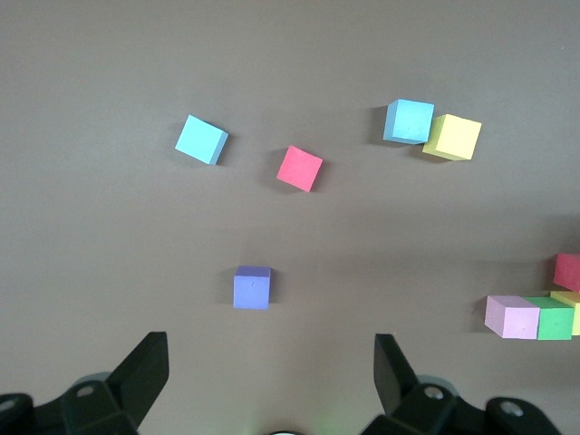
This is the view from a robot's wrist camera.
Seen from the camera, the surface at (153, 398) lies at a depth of 13.5 cm.
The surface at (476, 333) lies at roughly 68.9 cm from the camera.
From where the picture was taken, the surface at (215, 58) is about 60.7 cm away.
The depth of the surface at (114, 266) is 65.7 cm.
